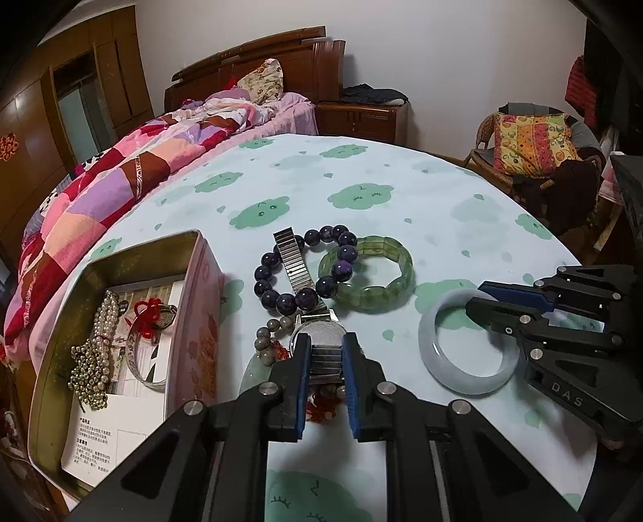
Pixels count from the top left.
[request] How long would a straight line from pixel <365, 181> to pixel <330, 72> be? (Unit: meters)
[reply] about 1.527 m
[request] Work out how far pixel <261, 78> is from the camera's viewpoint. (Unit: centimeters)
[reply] about 123.3 cm
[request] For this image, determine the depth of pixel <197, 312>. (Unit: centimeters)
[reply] about 13.1 cm
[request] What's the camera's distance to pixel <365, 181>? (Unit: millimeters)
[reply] about 263 mm
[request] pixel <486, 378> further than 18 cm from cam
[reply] no
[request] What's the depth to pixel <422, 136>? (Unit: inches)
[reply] about 58.3 in
